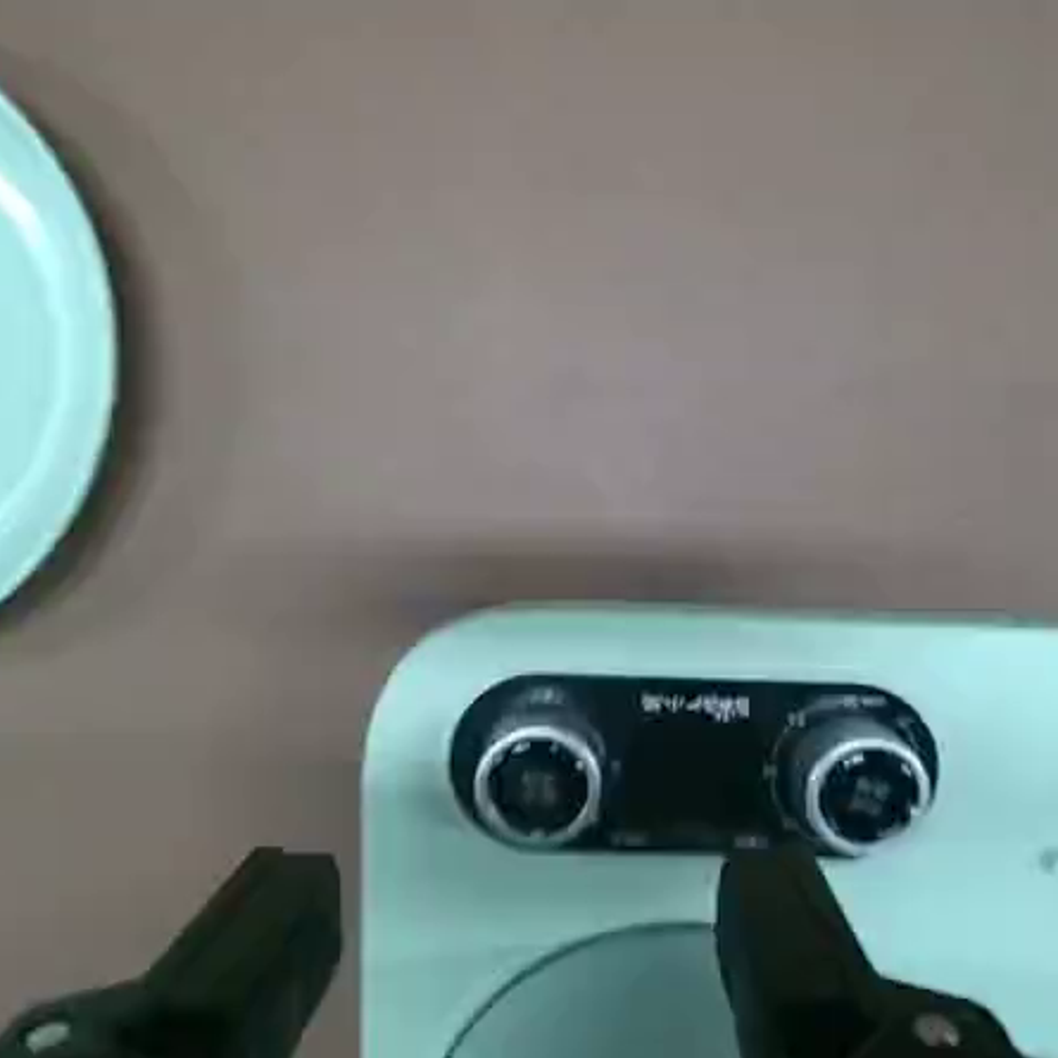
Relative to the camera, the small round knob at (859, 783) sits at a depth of 23.4cm.
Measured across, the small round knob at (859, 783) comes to 3.4cm.
